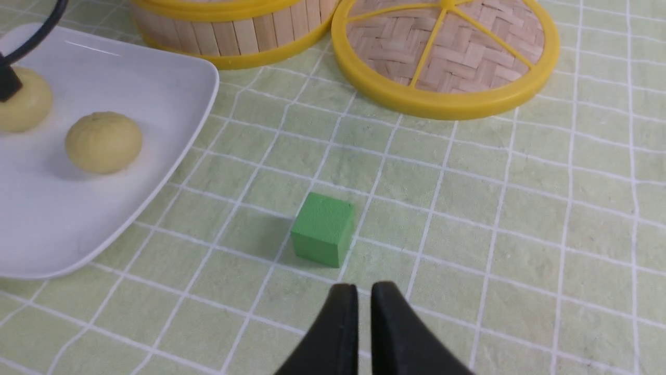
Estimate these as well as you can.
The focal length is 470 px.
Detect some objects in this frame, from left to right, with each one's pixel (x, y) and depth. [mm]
- beige dumpling: [25, 111], 398 mm
- white plate: [55, 217], 364 mm
- beige dumpling: [104, 142], 362 mm
- bamboo steamer basket: [230, 34], 443 mm
- green cube: [322, 232], 316 mm
- bamboo steamer basket: [448, 60], 440 mm

